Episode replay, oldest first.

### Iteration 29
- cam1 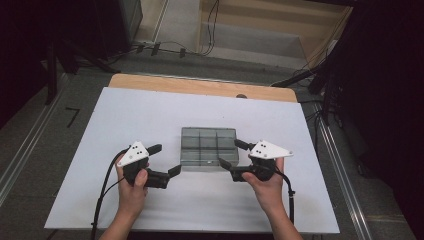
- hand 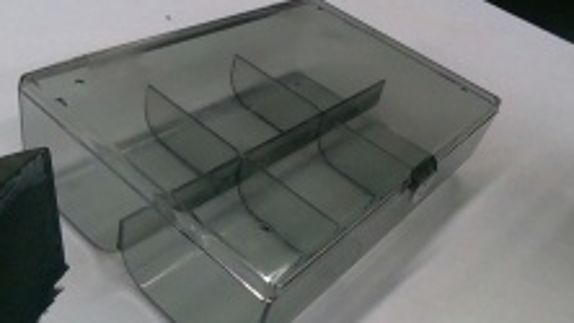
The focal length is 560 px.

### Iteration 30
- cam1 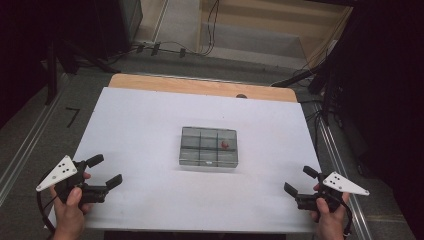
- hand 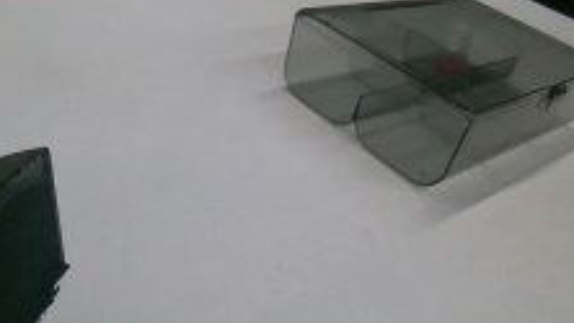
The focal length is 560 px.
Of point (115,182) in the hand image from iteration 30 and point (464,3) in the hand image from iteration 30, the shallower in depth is point (115,182) in the hand image from iteration 30.
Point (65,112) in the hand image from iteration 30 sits twenty-seven centimetres from the camera.
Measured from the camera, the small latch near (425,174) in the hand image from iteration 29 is twenty-two centimetres away.
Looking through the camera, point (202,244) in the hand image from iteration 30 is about twenty-two centimetres away.
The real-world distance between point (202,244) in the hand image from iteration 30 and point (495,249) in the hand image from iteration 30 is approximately fourteen centimetres.
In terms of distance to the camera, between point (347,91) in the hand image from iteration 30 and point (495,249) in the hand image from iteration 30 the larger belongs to point (347,91) in the hand image from iteration 30.
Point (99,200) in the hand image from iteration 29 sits nineteen centimetres from the camera.
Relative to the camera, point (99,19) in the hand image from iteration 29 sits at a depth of thirty-four centimetres.
